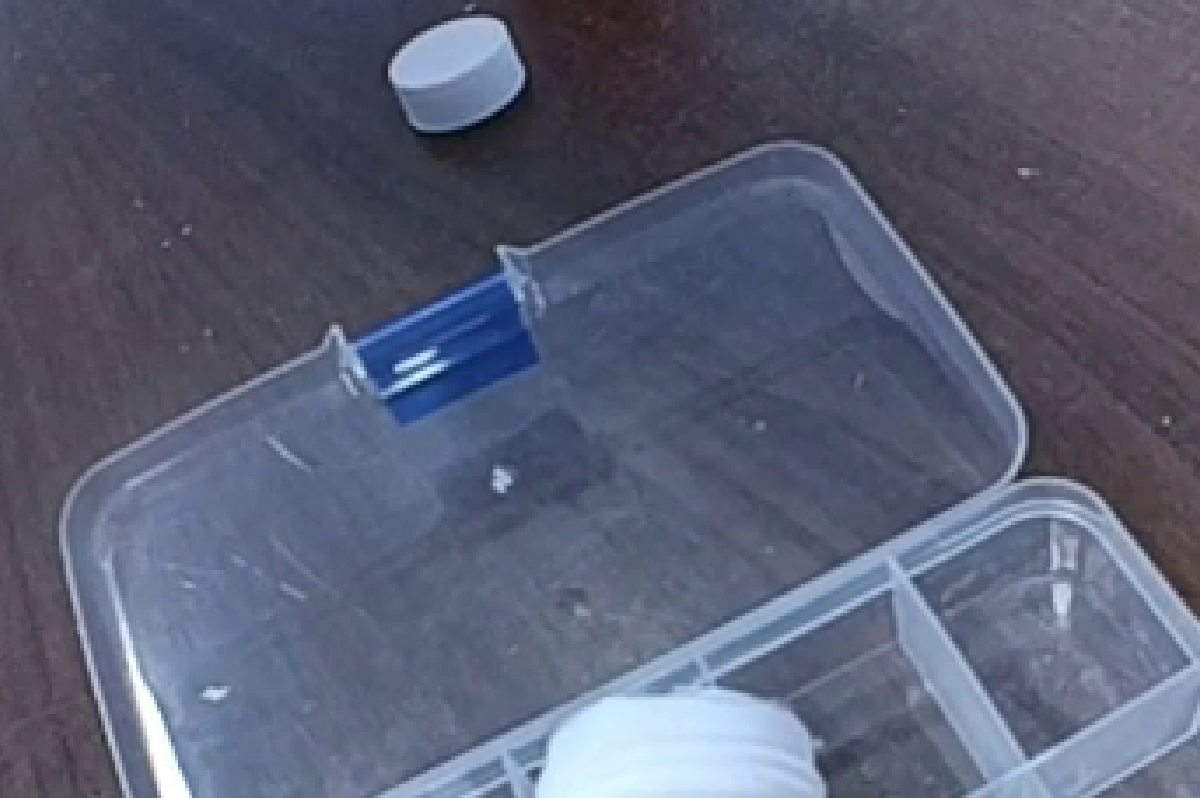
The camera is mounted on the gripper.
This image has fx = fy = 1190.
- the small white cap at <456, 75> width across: 2.7 cm
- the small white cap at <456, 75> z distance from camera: 24.1 cm
